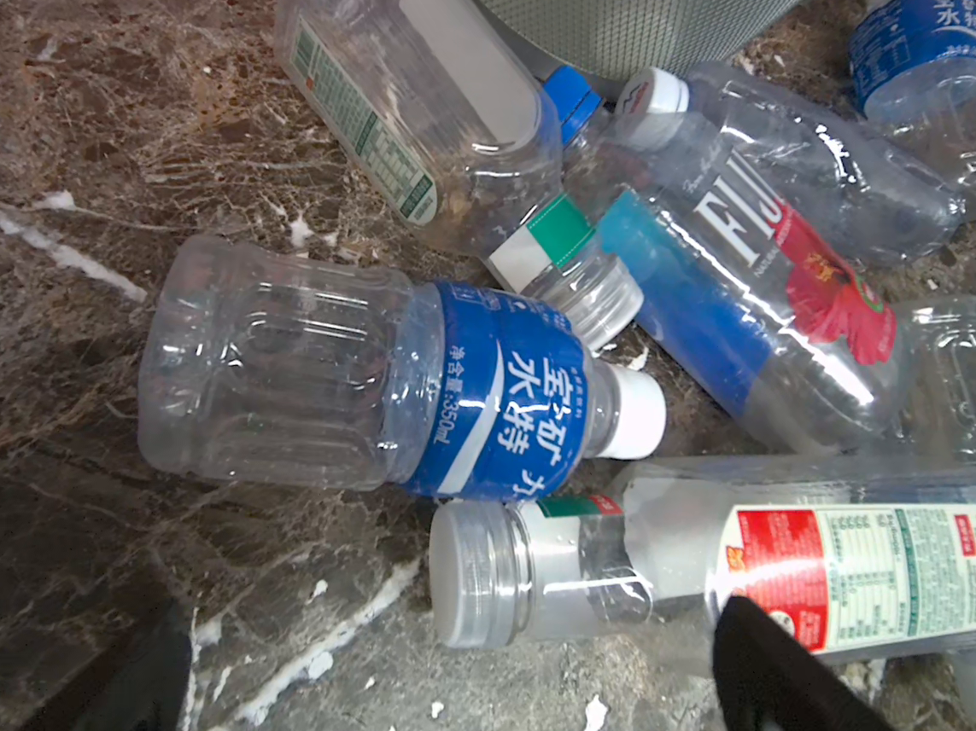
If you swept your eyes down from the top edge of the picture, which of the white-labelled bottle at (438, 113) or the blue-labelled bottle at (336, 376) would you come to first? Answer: the white-labelled bottle
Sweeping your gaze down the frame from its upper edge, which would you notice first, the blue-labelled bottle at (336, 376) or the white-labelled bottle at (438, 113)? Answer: the white-labelled bottle
